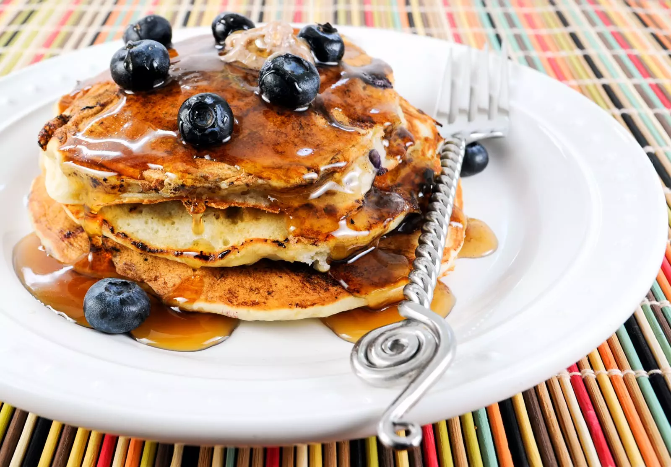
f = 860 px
Operator: depth check: the bottom pancake at x=250, y=280 vs the silver fork, which is farther
Return JSON.
Robot: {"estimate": "bottom pancake"}
Operator: Can I get the width of the blueberry at x=116, y=305, in inches? Return JSON.
Robot: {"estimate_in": 0.6}
Operator: What is the maximum extent of the bottom pancake at x=250, y=280, in inches? Return JSON.
Robot: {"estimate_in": 4.0}
Operator: How far away does the blueberry at x=116, y=305 sit from the point where this was shot, in inches? Return JSON.
Robot: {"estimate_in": 7.9}
